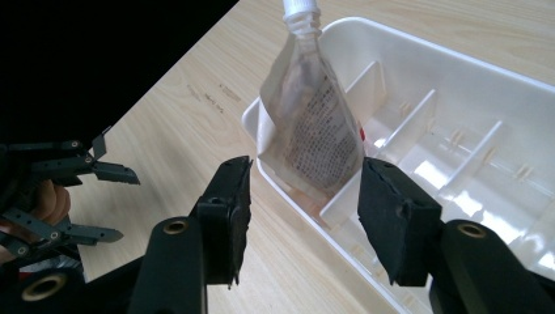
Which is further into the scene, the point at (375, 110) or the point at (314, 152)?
The point at (375, 110)
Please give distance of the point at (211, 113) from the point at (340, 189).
22.9cm
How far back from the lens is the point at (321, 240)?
25.5cm
